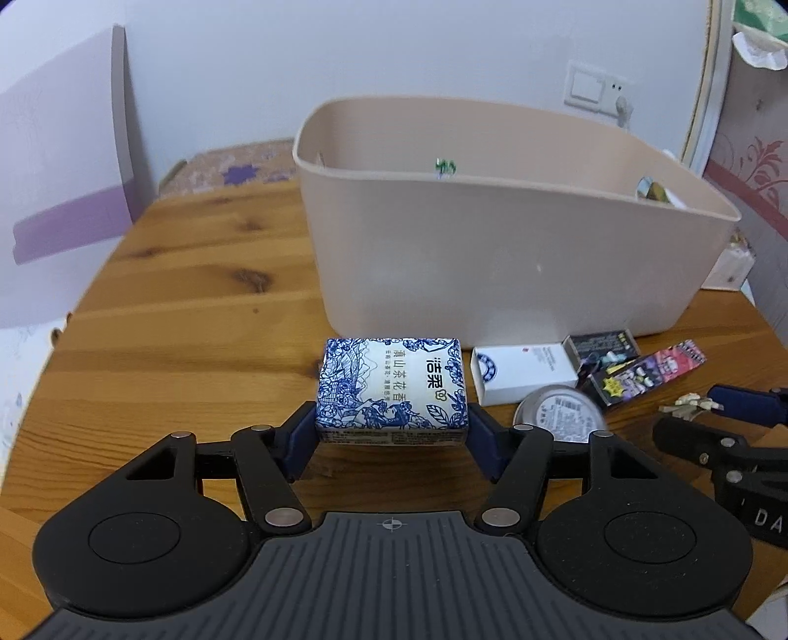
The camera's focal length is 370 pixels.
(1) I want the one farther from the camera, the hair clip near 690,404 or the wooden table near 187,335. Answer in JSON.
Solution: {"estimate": "wooden table"}
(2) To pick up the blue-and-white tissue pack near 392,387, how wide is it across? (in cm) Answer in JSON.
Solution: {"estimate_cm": 5.9}
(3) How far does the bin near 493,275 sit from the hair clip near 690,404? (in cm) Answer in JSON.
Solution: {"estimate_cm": 13.2}
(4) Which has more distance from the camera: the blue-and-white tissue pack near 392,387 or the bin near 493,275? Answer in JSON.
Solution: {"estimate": "bin"}
